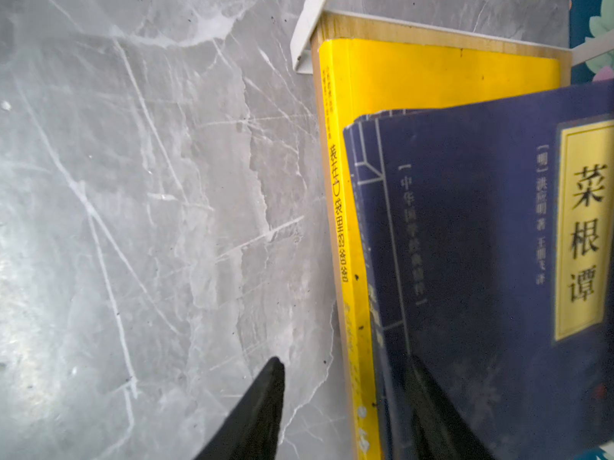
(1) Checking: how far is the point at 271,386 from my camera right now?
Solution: 9.1 centimeters
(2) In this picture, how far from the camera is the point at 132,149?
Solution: 12.8 centimeters
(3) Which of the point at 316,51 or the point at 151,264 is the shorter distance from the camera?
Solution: the point at 316,51
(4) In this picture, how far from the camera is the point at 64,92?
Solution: 11.9 centimeters
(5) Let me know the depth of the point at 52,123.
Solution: 11.9 centimeters
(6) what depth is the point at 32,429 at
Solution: 13.1 centimeters
